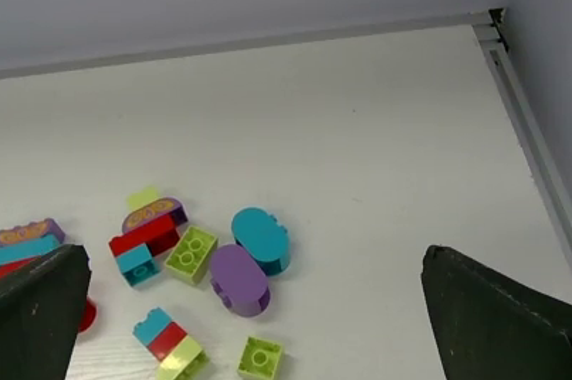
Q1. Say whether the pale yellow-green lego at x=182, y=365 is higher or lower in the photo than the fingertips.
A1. In the photo, the pale yellow-green lego at x=182, y=365 appears lower than the fingertips.

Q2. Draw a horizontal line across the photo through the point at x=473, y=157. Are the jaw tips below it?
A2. Yes.

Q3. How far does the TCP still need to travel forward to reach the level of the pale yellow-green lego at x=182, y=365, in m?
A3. It's 0.102 meters.

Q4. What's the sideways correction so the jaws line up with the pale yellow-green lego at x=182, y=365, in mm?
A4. 57 millimeters left, approximately.

